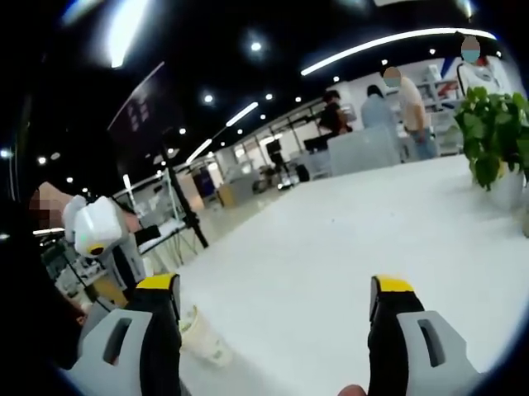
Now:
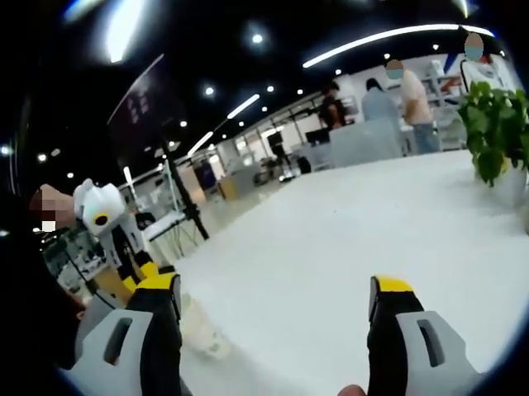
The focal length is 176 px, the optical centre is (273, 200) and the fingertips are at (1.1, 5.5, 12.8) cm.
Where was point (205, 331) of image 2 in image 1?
[208, 339]
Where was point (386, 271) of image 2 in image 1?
[386, 271]
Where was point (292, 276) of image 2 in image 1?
[291, 284]
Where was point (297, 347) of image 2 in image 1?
[297, 353]
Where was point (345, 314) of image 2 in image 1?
[344, 320]
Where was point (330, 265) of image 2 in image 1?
[328, 272]
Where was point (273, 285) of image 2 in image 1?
[273, 294]
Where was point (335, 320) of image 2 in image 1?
[335, 326]
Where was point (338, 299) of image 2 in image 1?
[337, 306]
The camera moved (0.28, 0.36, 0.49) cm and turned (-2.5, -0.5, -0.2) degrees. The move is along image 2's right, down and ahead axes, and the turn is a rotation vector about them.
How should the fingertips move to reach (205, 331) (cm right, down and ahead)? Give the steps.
Match in image 1: (208, 339)
Lens distortion: too large to triangulate
Estimated depth ≈ 17.8 cm
Right of the camera ≈ -9.3 cm
Down from the camera ≈ 18.0 cm
From the fingertips = (right, down, depth) − fingertips = (-9.3, 18.0, 17.8) − (1.1, 5.5, 12.8) = (-10.4, 12.5, 5.0) cm
Is that point where the fingertips would close? no
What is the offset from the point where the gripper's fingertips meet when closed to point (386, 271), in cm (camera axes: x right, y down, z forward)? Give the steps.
Match in image 1: (386, 271)
Lens distortion: too large to triangulate
Estimated depth ≈ 24.7 cm
Right of the camera ≈ 20.1 cm
Down from the camera ≈ 12.5 cm
From the fingertips = (right, down, depth) − fingertips = (20.1, 12.5, 24.7) − (1.1, 5.5, 12.8) = (19.0, 7.0, 11.9) cm
Is that point where the fingertips would close? no
